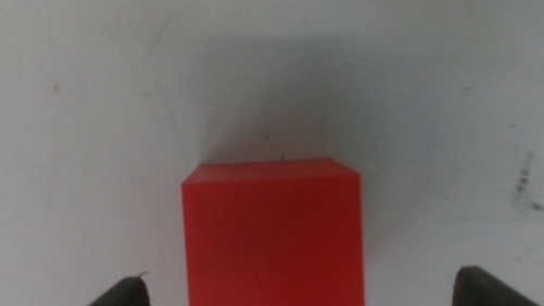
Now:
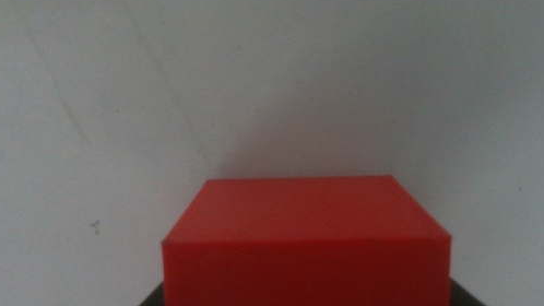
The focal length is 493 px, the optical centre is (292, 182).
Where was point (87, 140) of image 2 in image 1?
[476, 30]
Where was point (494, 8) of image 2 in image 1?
out of view
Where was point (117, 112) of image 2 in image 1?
[503, 11]
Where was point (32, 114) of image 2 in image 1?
[441, 3]
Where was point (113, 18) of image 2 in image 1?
out of view
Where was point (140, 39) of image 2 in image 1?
out of view
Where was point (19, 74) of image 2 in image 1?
out of view
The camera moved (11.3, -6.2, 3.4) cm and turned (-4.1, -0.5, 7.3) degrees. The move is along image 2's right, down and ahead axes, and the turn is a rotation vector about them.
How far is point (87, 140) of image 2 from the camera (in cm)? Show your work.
In image 1: (476, 30)
Lens distortion: small
With the camera's turn undone = (476, 30) rotated by (4.1, 0.5, -7.3) degrees = (462, -33)
Parallax in x = 462 − 87 = 375 px
Pixels from centre = 462 − 292 = 170 px
Depth = (focal length × move right − pixels from centre × move ahead) / parallax = (493 × 11.3 − 170 × 3.4) / 375 = (5570.9 − 578) / 375 = 4992.9 / 375 = 13.3 cm
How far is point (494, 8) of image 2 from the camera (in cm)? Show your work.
In image 1: out of view, so can't triangulate
Depth ≈ 13.4 cm
